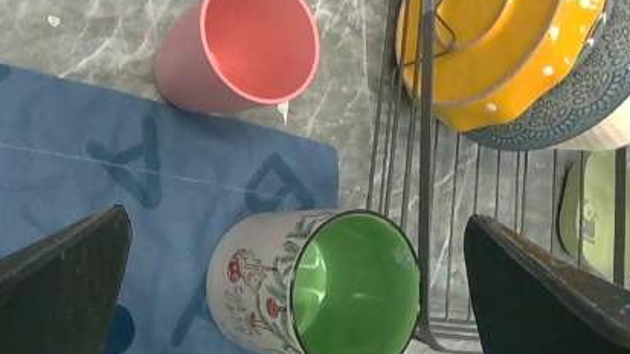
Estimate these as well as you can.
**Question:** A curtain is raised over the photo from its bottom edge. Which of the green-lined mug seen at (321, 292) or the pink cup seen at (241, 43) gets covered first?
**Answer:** the green-lined mug

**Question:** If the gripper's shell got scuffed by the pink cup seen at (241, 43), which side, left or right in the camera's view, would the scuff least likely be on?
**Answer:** right

